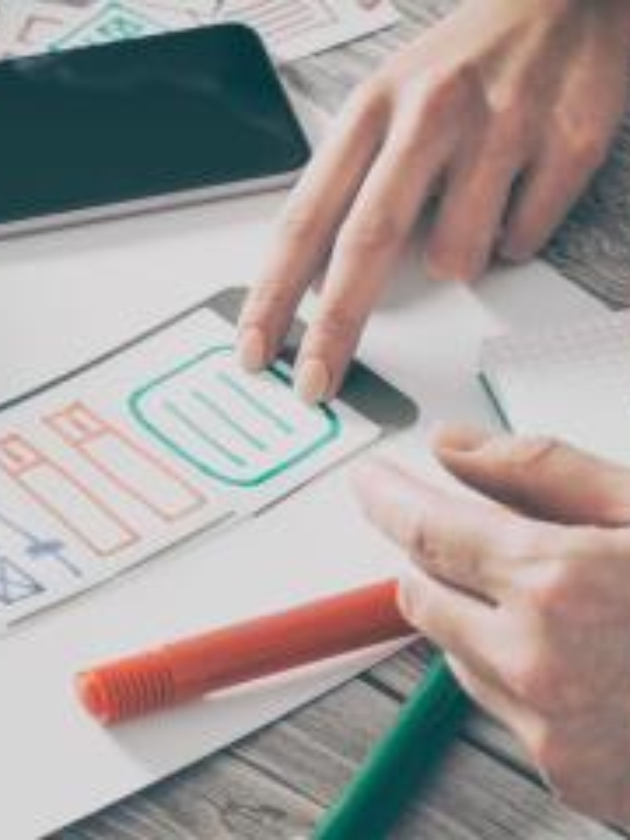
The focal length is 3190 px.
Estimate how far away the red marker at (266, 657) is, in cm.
79.6
